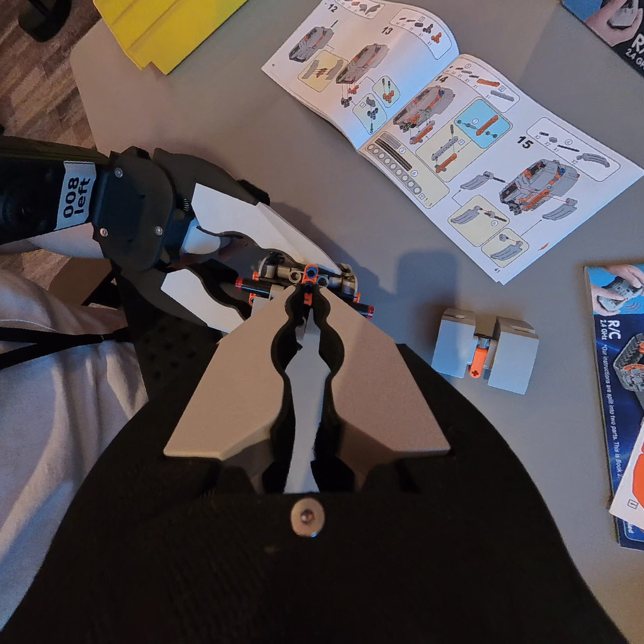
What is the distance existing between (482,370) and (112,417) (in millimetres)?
360

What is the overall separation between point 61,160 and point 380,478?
0.20 m

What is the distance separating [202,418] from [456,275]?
0.24m

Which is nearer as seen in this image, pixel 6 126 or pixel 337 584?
pixel 337 584

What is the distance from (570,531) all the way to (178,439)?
0.888 feet

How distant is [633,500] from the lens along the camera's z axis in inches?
7.84

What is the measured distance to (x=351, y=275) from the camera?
0.564 ft

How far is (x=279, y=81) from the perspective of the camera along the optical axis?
1.082ft

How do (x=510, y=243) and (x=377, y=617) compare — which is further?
(x=510, y=243)

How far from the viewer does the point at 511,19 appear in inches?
10.32

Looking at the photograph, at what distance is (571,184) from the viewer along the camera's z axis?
0.23 m

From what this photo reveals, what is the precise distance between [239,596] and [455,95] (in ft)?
1.15

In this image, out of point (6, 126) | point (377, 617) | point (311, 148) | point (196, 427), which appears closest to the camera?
point (377, 617)

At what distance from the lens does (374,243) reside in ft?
0.90

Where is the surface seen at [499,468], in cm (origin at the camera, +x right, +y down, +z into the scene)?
(3.7, 3.0, 6.3)

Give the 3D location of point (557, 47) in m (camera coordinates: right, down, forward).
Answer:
(0.199, -0.234, 0.248)

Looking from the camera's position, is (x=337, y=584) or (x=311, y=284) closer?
(x=337, y=584)

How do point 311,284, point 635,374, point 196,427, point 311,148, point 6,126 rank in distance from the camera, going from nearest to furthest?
point 196,427, point 311,284, point 635,374, point 311,148, point 6,126

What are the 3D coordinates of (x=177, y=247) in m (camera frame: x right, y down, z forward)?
(-0.100, -0.052, 0.198)

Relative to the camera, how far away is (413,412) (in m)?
0.07

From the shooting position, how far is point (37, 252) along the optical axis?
154.4 centimetres

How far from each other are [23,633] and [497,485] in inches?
3.15

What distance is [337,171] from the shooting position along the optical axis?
29.6cm
